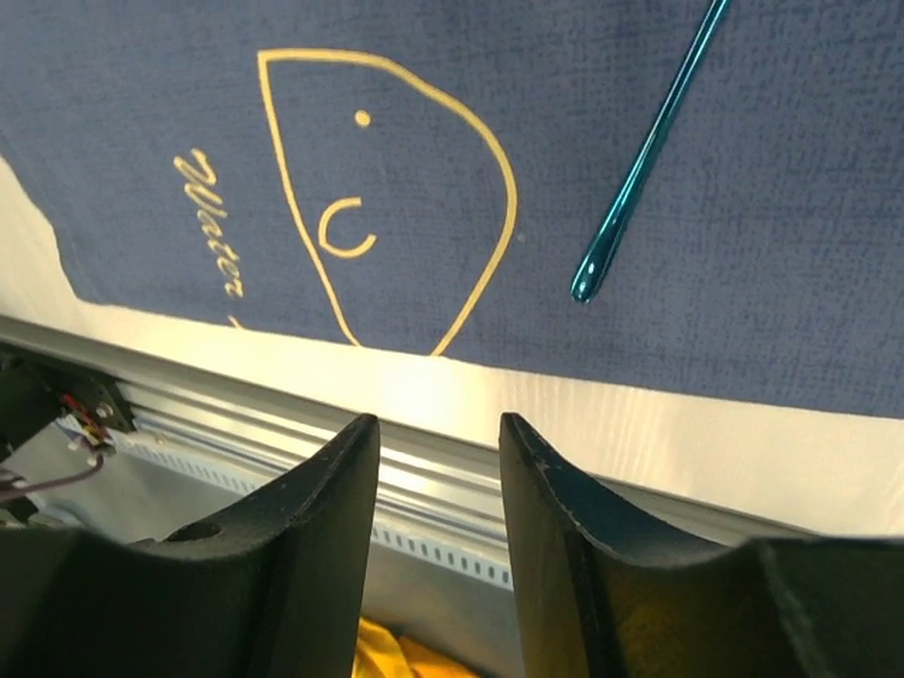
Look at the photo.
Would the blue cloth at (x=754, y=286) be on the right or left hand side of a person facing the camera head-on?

left

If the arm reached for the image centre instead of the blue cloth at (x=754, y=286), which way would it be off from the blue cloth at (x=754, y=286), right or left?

left

